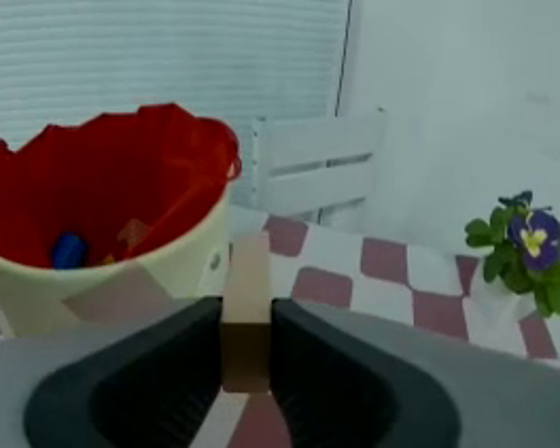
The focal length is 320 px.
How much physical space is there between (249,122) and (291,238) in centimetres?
35.0

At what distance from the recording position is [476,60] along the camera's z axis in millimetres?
614

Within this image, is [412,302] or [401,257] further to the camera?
[401,257]

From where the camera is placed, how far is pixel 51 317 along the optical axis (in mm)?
143

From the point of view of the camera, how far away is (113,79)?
0.529 m

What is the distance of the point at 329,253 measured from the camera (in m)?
0.436

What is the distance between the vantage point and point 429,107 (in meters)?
0.776

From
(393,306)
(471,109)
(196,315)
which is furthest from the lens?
(471,109)

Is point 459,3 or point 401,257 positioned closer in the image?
point 401,257

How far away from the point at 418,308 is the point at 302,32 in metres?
0.574

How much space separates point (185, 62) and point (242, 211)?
331 mm

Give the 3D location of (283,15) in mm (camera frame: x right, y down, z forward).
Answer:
(12, -429, 574)

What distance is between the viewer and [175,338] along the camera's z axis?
8.7 cm

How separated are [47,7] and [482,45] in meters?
0.912

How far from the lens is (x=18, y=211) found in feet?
0.641

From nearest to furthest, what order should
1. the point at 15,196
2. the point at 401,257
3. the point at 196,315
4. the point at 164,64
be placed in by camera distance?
the point at 196,315, the point at 15,196, the point at 401,257, the point at 164,64

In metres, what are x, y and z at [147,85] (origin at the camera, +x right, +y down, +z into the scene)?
(-0.266, -0.267, 0.562)

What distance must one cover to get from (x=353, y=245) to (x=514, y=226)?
212 mm

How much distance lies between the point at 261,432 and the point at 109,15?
65.6cm

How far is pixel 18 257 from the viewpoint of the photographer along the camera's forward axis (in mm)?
164

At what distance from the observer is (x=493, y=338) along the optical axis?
1.101 feet

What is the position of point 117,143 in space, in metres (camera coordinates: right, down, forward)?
(-0.140, -0.065, 0.249)

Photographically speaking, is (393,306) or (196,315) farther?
(393,306)
